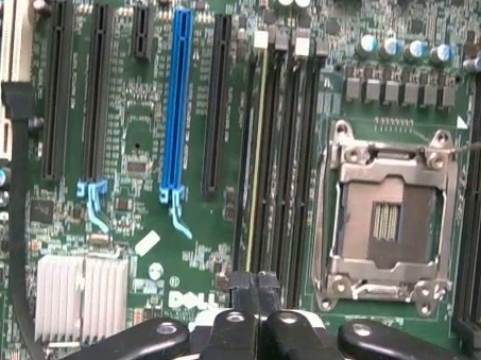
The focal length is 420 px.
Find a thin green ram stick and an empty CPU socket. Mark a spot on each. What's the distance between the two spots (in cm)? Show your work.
Thin green ram stick: pixel (247, 163), depth ≈ 21.9 cm
Empty CPU socket: pixel (389, 210), depth ≈ 22.6 cm
Difference in the image plane ≈ 8.1 cm
Depth difference = 22.6 - 21.9 = 0.7 cm
Total distance = sqrt(difference in the image plane^2 + depth difference^2) = sqrt(8.1^2 + 0.7^2) = 8.1 cm
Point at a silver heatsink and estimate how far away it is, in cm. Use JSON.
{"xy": [81, 298], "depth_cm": 21.5}
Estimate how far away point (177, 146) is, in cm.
21.0
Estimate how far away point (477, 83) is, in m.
0.23
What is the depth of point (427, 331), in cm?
23.1
